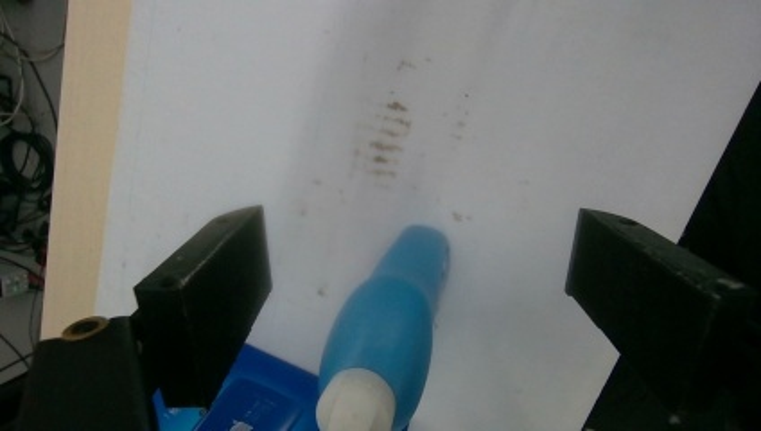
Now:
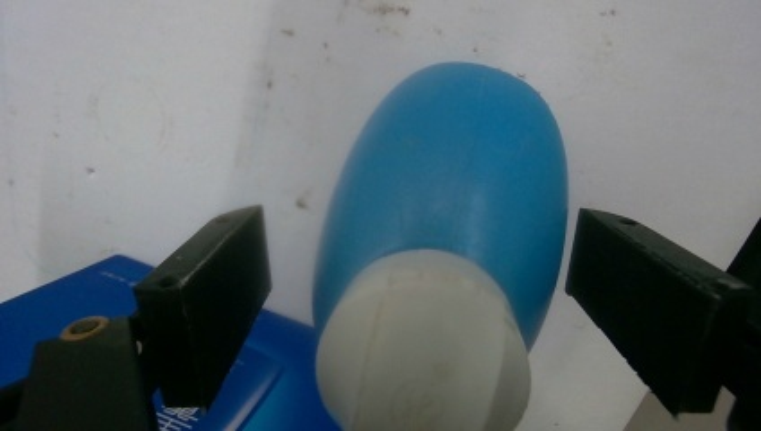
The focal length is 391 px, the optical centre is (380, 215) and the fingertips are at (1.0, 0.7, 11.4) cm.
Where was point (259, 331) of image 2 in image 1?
[287, 379]
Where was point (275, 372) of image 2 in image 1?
[297, 412]
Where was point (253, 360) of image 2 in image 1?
[283, 403]
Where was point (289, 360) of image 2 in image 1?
[306, 404]
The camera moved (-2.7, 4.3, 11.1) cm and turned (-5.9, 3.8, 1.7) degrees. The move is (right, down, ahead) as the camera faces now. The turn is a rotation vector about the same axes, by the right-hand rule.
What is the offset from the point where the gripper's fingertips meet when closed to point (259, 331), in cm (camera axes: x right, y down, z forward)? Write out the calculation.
Match in image 1: (287, 379)
Lens distortion: small, but the point shifts too little to triangulate reliably
Estimated depth ≈ 25.7 cm
Right of the camera = (x - centre x) * depth / focal length = (259 - 380) * 25.7 / 391 = -8.0 cm
Down from the camera = (y - centre y) * depth / focal length = (331 - 215) * 25.7 / 391 = 7.6 cm
Offset = (right, down, depth) - fingertips = (-8.0, 7.6, 25.7) - (1.0, 0.7, 11.4) = (-9.0, 6.9, 14.3) cm
Would closing now pinch that exact spot? no
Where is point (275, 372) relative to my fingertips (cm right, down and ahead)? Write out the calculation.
Match in image 1: (297, 412)
Lens distortion: small
With the camera's turn undone = (297, 412) rotated by (5.9, -3.8, -1.7) degrees = (279, 369)
Shift in x = 279 - 275 = 4 px, too small to triangulate
Estimated depth ≈ 22.9 cm
Right of the camera = (x - centre x) * depth / focal length = (275 - 380) * 22.9 / 391 = -6.1 cm
Down from the camera = (y - centre y) * depth / focal length = (372 - 215) * 22.9 / 391 = 9.2 cm
Offset = (right, down, depth) - fingertips = (-6.1, 9.2, 22.9) - (1.0, 0.7, 11.4) = (-7.1, 8.5, 11.5) cm
Would closing now pinch that exact spot? no
